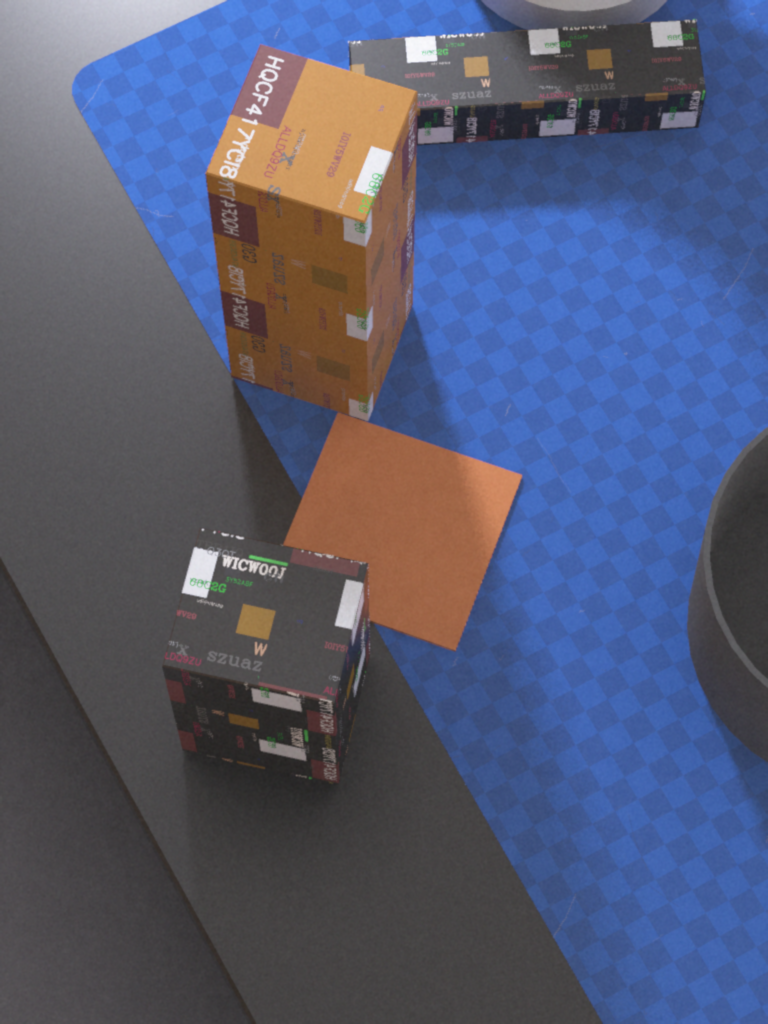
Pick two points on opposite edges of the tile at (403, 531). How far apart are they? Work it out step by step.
Physical span ≈ 9.9 cm
Opposite edges: (304, 494), (488, 564)
Span in the image = sqrt((488 - 304)^2 + (564 - 494)^2) = 197 px
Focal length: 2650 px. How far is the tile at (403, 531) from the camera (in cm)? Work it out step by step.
Depth = focal length * physical span / span in the image = 2650 * 9.9 / 197 = 133.2 cm
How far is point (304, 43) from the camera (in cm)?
142.7
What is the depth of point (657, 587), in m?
1.311
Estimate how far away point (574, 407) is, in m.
1.347
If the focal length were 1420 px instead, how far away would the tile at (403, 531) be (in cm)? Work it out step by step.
Depth = focal length * physical span / span in the image = 1420 * 9.9 / 197 = 71.4 cm
